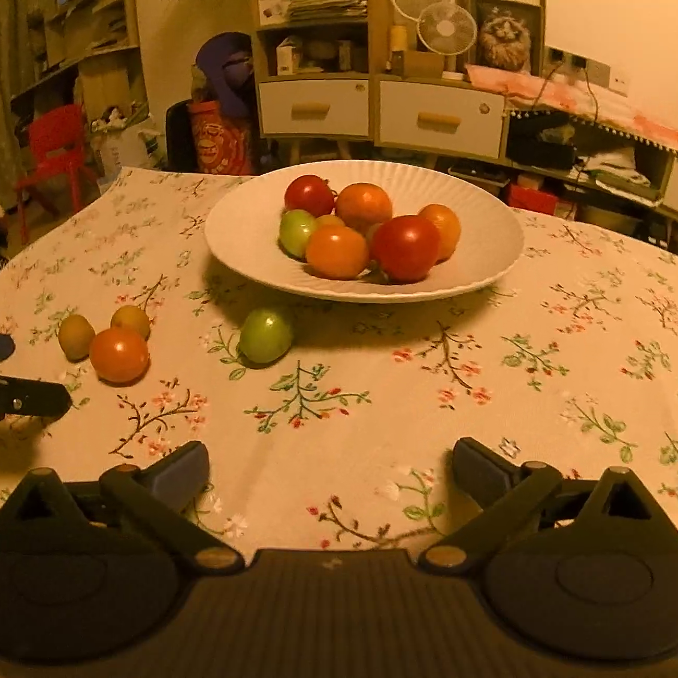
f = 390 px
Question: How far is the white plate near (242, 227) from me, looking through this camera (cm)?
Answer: 24.8 centimetres

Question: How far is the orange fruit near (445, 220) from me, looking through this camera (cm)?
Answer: 21.9 centimetres

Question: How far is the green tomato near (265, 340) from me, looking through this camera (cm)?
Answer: 18.8 centimetres

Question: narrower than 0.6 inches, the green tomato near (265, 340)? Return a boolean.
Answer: false

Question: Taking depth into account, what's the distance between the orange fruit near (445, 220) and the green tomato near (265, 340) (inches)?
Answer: 5.1 inches

